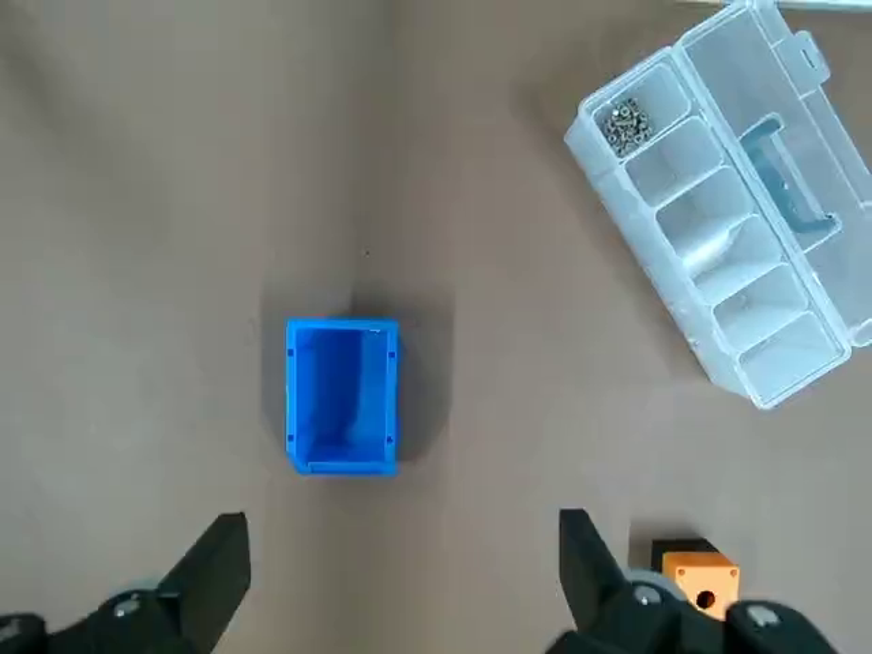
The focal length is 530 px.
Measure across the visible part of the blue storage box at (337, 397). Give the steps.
Real span ≈ 11.3 cm
Endpoints: (286, 397), (397, 397)
Apparent span = 397 − 286 = 111 px
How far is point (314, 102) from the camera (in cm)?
59.3
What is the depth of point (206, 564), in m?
0.11
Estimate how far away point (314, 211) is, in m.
0.60
